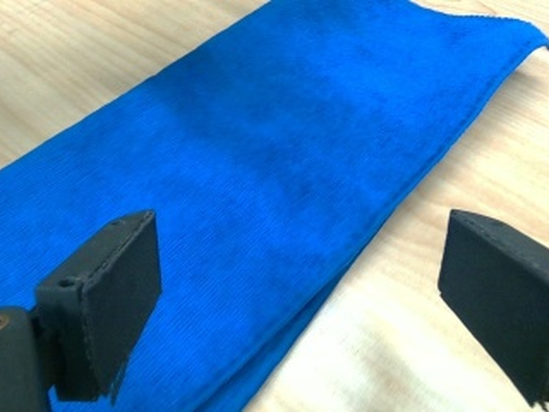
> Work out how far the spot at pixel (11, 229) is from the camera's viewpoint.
Around 15.8cm.
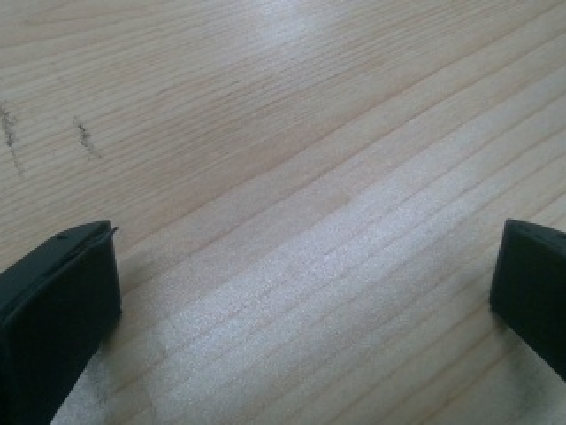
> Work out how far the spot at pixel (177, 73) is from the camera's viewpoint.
Around 13.0cm.
